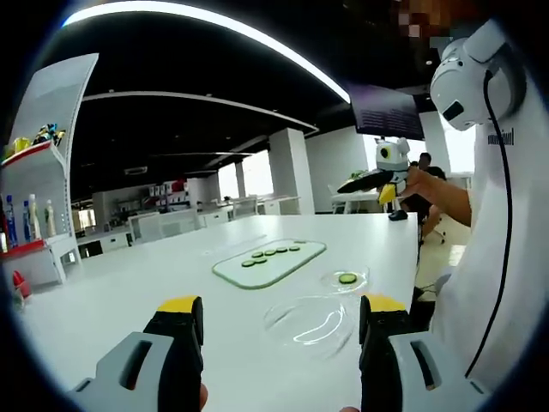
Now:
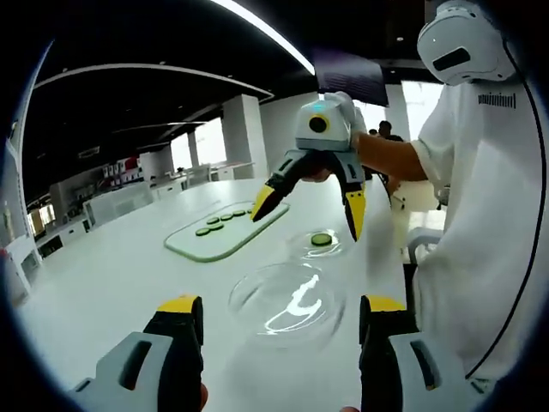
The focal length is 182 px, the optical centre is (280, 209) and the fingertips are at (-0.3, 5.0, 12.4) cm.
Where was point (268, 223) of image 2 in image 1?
[305, 261]
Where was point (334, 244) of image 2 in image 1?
[358, 282]
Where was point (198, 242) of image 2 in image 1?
[243, 272]
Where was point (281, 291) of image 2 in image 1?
[308, 317]
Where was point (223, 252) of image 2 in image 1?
[264, 283]
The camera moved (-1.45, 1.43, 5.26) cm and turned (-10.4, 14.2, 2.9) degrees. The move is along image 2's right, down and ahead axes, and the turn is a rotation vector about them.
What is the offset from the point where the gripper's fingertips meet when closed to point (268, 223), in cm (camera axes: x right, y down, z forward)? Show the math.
Same point in image 1: (305, 261)
Lens distortion: small
With the camera's turn undone = (305, 261) rotated by (10.4, -14.2, -2.9) degrees = (261, 226)
Parallax in x = 261 - 268 = -7 px, too small to triangulate
Estimated depth ≈ 37.8 cm
Right of the camera = (x - centre x) × depth / focal length = (268 - 280) × 37.8 / 182 = -2.5 cm
Down from the camera = (y - centre y) × depth / focal length = (223 - 209) × 37.8 / 182 = 2.9 cm
From the fingertips = (right, down, depth) - fingertips = (-2.5, 2.9, 37.8) - (-0.3, 5.0, 12.4) = (-2.2, -2.1, 25.4) cm
Between the fingers? no
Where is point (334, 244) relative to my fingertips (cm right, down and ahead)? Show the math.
Same point in image 1: (358, 282)
Lens distortion: too large to triangulate
Estimated depth ≈ 26.8 cm
Right of the camera ≈ 8.3 cm
Down from the camera ≈ 5.3 cm
From the fingertips = (right, down, depth) - fingertips = (8.3, 5.3, 26.8) - (-0.3, 5.0, 12.4) = (8.6, 0.3, 14.4) cm
Between the fingers? no
